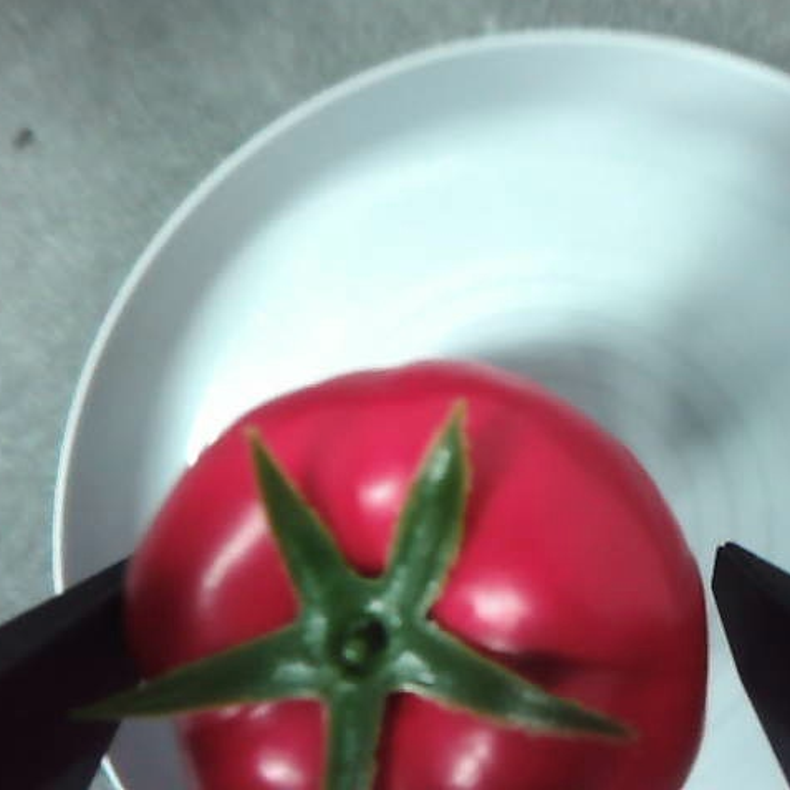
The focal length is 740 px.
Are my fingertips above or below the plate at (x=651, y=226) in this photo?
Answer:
below
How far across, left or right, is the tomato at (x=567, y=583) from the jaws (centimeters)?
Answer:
right: 1.3 cm
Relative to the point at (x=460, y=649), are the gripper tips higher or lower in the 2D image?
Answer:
higher
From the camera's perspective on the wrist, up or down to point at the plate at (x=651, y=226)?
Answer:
up
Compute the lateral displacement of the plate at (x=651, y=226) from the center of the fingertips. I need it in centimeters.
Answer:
right: 4.1 cm
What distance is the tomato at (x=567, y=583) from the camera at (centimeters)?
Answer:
8.3 cm
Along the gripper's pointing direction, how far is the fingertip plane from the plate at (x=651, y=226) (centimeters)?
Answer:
4.5 cm
